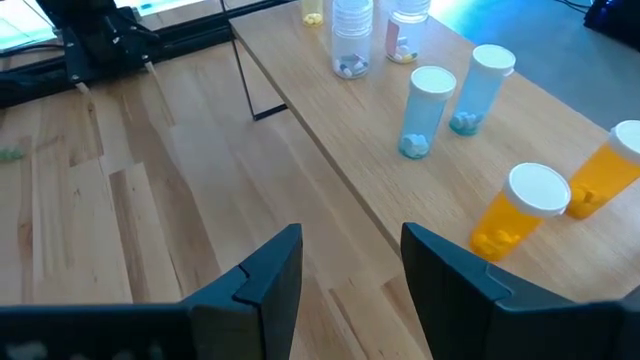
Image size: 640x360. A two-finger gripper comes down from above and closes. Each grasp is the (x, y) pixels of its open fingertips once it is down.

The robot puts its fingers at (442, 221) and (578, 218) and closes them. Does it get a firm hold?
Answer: Yes

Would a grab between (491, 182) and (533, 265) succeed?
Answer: Yes

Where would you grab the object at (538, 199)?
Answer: [[470, 191], [556, 252]]

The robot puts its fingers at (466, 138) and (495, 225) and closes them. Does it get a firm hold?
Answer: No

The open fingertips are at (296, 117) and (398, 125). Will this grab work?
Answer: No

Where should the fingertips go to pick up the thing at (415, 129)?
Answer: [[387, 109], [459, 126]]

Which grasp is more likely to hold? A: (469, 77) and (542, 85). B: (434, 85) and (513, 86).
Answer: B

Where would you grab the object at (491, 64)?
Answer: [[444, 84], [514, 105]]

